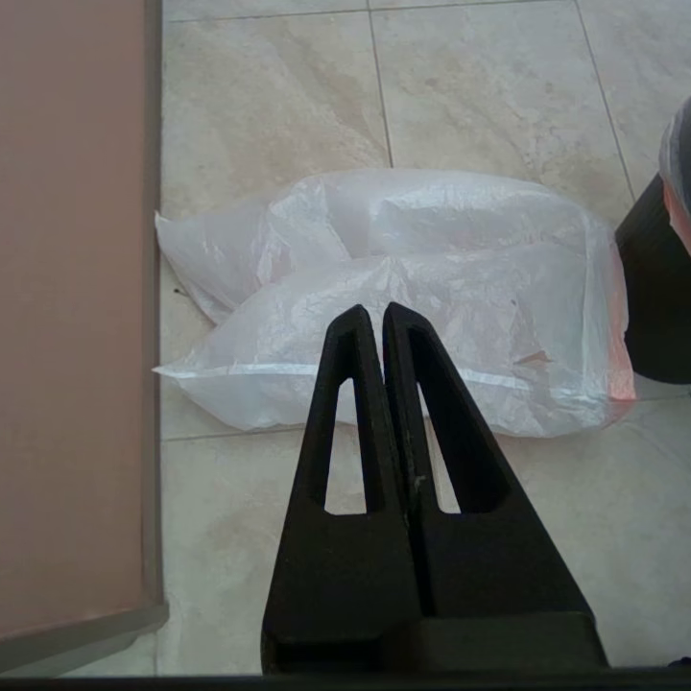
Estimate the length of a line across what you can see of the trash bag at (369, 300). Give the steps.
Real size: about 45.4 cm
Edges: (193, 296), (625, 306)
Size in the image = sqrt((625 - 193)^2 + (306 - 296)^2) = 432 px
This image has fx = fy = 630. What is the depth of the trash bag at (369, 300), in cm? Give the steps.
Distance from the camera = focal length * real size / size in the image = 630 * 45.4 / 432 = 66.2 cm
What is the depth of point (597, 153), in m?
0.87
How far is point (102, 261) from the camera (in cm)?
60.9
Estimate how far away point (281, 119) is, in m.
0.88
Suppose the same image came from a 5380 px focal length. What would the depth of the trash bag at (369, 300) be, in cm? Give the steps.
Distance from the camera = focal length * real size / size in the image = 5380 * 45.4 / 432 = 565.4 cm
